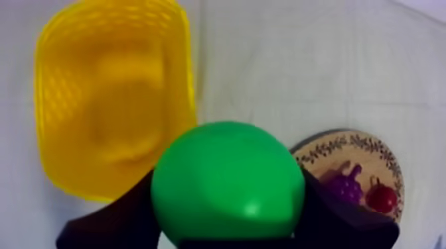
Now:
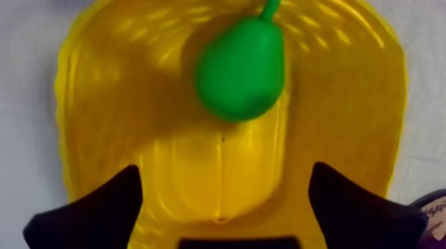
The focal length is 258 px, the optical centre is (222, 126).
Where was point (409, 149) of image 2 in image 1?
[280, 100]
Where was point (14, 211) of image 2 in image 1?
[5, 180]
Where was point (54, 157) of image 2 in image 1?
[33, 131]
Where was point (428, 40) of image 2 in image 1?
[282, 17]
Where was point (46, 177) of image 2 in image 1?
[28, 147]
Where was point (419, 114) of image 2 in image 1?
[283, 72]
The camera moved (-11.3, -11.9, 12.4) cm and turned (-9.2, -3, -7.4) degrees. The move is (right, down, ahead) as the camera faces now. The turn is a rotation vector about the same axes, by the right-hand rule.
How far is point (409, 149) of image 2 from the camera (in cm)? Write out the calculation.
Match in image 1: (280, 100)
Lens distortion: too large to triangulate
Depth by eye: about 25.6 cm
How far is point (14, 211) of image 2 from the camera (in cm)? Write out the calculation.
Match in image 1: (5, 180)
Lens distortion: too large to triangulate
Depth by eye: about 23.7 cm
